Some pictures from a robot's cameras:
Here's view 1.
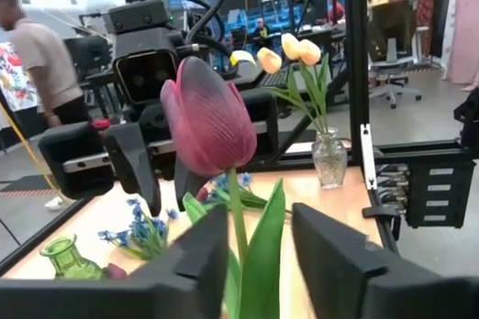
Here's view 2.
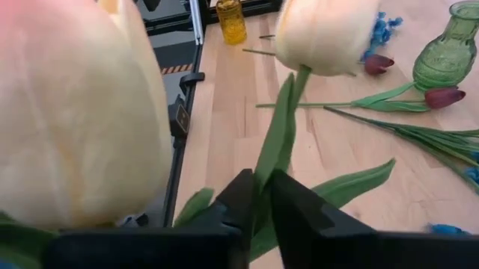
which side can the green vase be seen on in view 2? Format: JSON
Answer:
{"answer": "right"}
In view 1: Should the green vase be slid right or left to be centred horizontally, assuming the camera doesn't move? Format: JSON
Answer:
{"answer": "right"}
